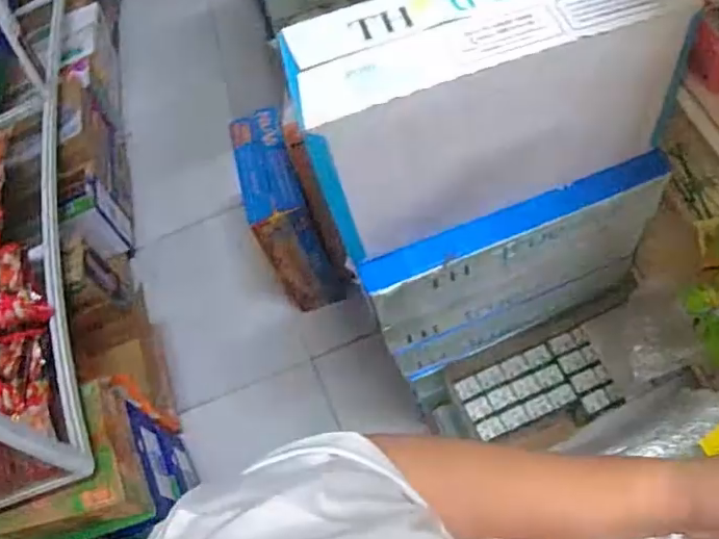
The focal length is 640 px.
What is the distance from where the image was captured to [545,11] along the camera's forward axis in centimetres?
53.7

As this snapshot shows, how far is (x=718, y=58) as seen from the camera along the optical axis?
58.5cm

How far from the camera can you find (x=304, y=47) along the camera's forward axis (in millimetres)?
565

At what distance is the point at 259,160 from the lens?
4.328ft

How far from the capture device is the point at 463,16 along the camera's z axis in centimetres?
55.1

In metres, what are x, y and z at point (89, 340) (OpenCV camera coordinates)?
(-0.566, 0.155, 1.227)

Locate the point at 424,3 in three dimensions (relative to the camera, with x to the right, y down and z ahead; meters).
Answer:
(0.052, -0.250, 0.569)

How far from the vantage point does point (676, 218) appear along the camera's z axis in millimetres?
913

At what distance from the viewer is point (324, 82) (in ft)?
1.761

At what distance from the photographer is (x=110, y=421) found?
1158mm

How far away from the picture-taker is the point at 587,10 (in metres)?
0.530

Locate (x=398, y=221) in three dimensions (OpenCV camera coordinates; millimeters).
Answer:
(42, -51, 683)
